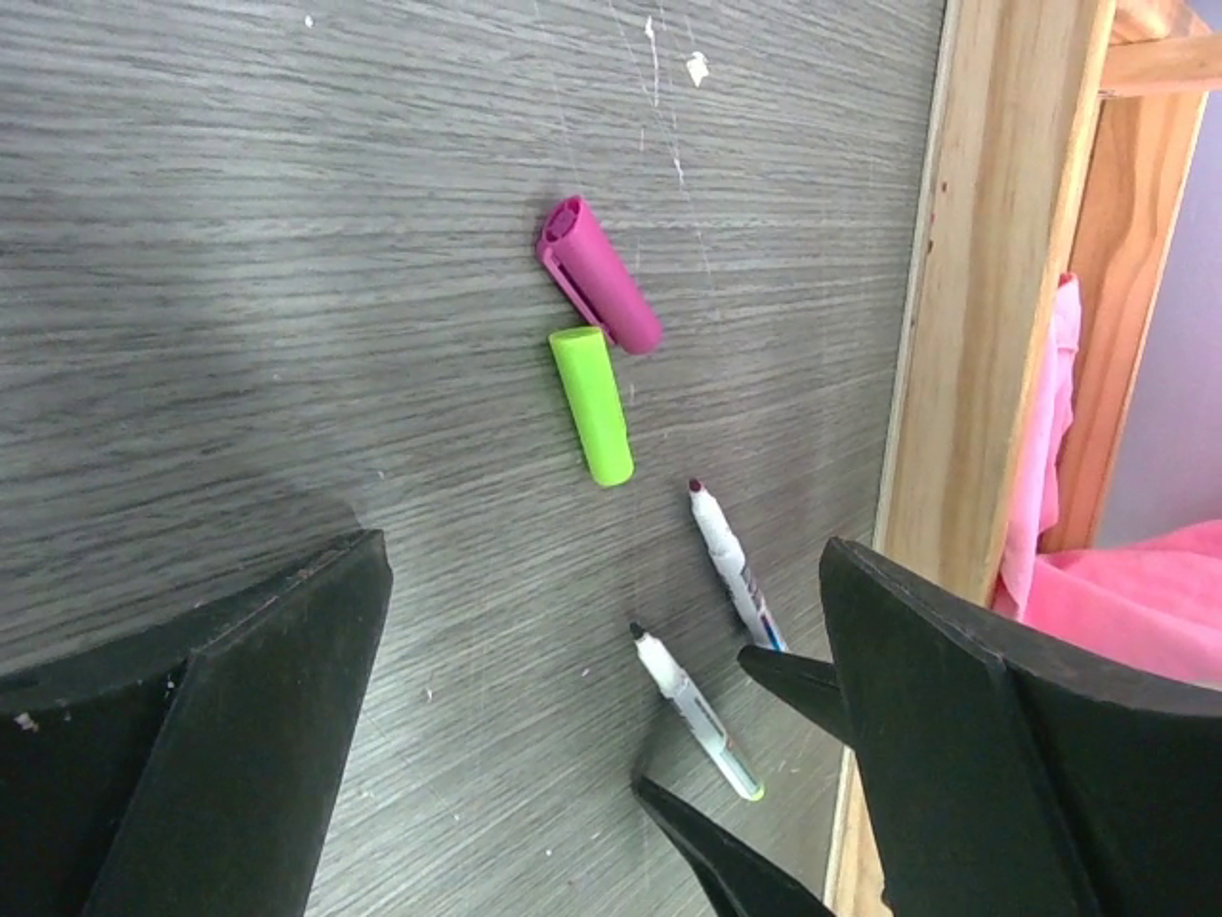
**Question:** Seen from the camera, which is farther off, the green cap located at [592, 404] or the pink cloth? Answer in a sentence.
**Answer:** From the camera's viewpoint, the farther of the green cap located at [592, 404] and the pink cloth is the pink cloth.

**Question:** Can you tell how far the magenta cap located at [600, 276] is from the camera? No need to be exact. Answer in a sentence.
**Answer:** The camera is separated from the magenta cap located at [600, 276] by 16 cm.

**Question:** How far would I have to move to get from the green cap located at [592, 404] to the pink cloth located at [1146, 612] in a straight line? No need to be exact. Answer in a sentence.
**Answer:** A string stretched from the green cap located at [592, 404] to the pink cloth would measure 28 cm.

